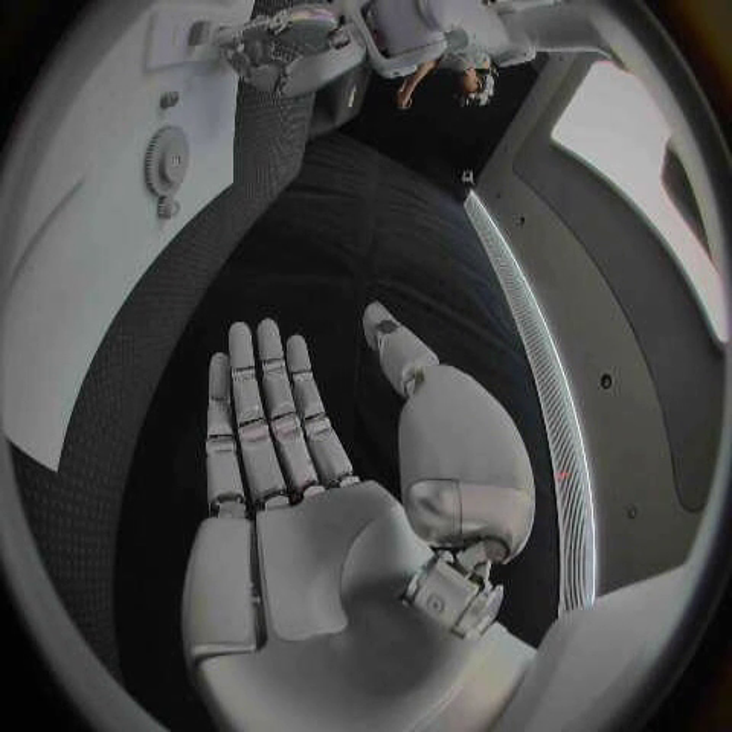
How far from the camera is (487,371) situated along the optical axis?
110.4 centimetres

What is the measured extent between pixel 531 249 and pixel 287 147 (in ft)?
6.18

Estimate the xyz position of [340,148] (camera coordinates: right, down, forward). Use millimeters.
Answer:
(-187, -1723, 1611)

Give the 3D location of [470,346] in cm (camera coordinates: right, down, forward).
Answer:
(66.2, -8.8, 112.7)

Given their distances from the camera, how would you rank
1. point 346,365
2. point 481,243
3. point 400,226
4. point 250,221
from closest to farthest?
point 250,221
point 346,365
point 400,226
point 481,243

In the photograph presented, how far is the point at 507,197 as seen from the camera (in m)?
1.48

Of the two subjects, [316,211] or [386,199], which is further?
[386,199]

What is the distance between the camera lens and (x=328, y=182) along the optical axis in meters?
1.28

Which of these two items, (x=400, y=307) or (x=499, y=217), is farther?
(x=499, y=217)

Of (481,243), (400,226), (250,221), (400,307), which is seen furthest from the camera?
(481,243)

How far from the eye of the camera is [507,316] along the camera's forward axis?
145.3cm

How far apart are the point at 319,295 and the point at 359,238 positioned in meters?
0.46

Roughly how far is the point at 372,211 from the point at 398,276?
515 millimetres

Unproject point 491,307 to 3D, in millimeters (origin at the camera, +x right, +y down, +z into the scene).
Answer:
(1040, -366, 1405)

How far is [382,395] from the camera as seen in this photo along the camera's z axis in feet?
2.61

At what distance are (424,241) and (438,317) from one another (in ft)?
1.89

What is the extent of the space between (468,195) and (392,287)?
205.7 centimetres

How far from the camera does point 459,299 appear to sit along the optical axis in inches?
49.60

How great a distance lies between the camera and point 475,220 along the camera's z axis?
6.461 ft

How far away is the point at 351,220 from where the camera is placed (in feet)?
3.83

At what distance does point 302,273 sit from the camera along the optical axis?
89.4 cm

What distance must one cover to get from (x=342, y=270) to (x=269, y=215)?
1.675 feet

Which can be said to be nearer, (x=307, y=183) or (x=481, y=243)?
(x=307, y=183)
